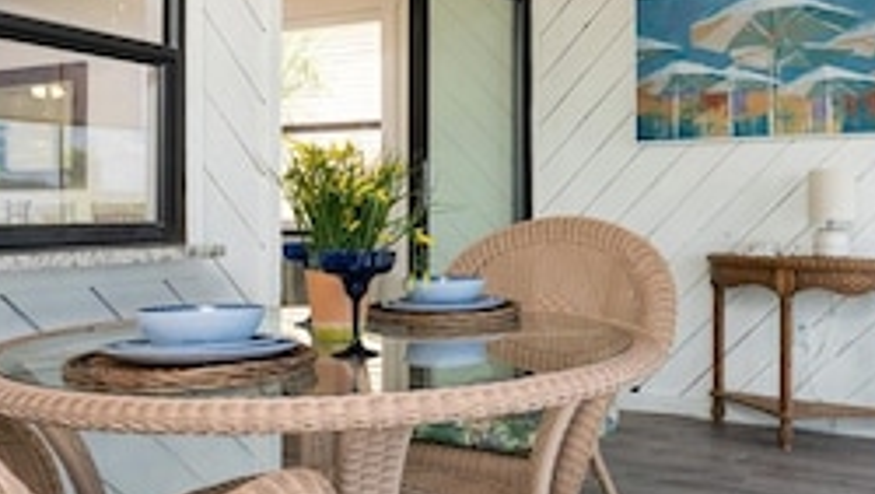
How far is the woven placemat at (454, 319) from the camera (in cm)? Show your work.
Edge pixels: (366, 324), (522, 316)
Real size ≈ 31.0 cm
Size in pixels = √((522 − 366)² + (324 − 316)²) = 156 px
Focal length ≈ 940 px
Depth = focal length × real size / size in pixels = 940 × 31.0 / 156 = 186.8 cm
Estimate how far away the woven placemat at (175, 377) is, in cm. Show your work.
Edge pixels: (62, 374), (310, 366)
Real size ≈ 36.2 cm
Size in pixels = √((310 − 62)² + (374 − 366)²) = 248 px
Depth = focal length × real size / size in pixels = 940 × 36.2 / 248 = 137.2 cm
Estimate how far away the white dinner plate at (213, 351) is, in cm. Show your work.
Edge pixels: (98, 354), (300, 349)
Real size ≈ 31.4 cm
Size in pixels = √((300 − 98)² + (354 − 349)²) = 202 px
Depth = focal length × real size / size in pixels = 940 × 31.4 / 202 = 146.1 cm
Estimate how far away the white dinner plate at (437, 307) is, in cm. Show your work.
Edge pixels: (376, 306), (514, 303)
Real size ≈ 28.7 cm
Size in pixels = √((514 − 376)² + (306 − 303)²) = 138 px
Depth = focal length × real size / size in pixels = 940 × 28.7 / 138 = 195.5 cm
